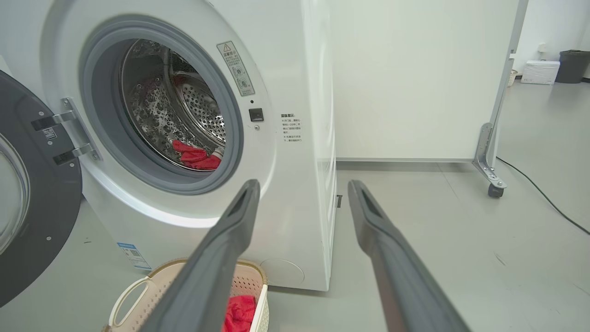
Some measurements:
[request] The surface at 63,166 — depth?
A. 42 centimeters
B. 61 centimeters
C. 29 centimeters
[reply] A
[request] How far is the surface at 56,139 from where the picture was taken?
A. 27 centimeters
B. 41 centimeters
[reply] B
[request] What's the camera's distance to the surface at 355,23?
A. 23 centimeters
B. 41 centimeters
C. 135 centimeters
D. 74 centimeters
[reply] D
[request] Checking: how far is the surface at 344,180 from my camera right now?
A. 142 centimeters
B. 101 centimeters
C. 198 centimeters
[reply] B
[request] Please tell me the depth of the surface at 50,238 as seen from the camera.
A. 40 centimeters
B. 19 centimeters
C. 9 centimeters
[reply] A
[request] For the surface at 56,145 and the surface at 200,122, which is farther from the camera?
A. the surface at 56,145
B. the surface at 200,122
[reply] B
[request] What is the true 3D distance from the surface at 200,122 to the surface at 63,166?
A. 24 centimeters
B. 55 centimeters
C. 36 centimeters
[reply] C
